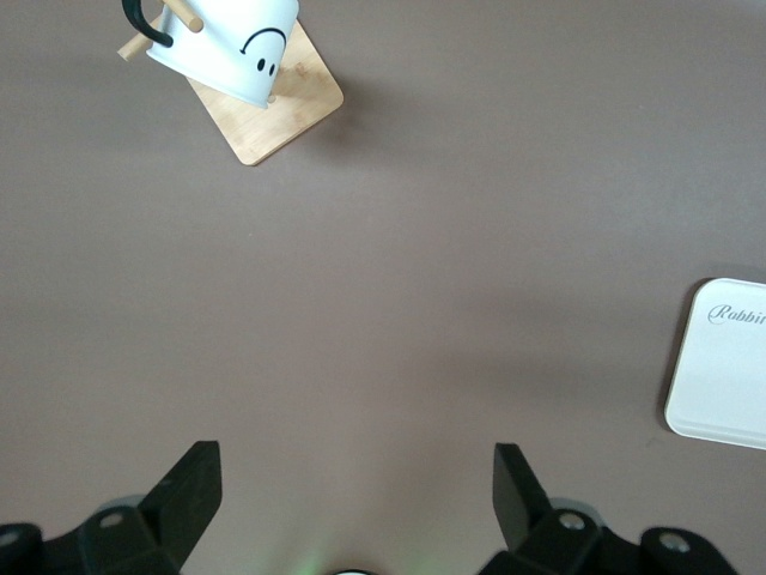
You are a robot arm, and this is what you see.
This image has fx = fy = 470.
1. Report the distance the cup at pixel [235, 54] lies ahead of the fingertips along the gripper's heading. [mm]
Still 165 mm.
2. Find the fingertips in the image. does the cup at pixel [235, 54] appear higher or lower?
The cup at pixel [235, 54] is higher in the image.
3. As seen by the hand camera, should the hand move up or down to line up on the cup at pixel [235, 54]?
Move the hand up.
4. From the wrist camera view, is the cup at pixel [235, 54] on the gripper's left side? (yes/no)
Yes
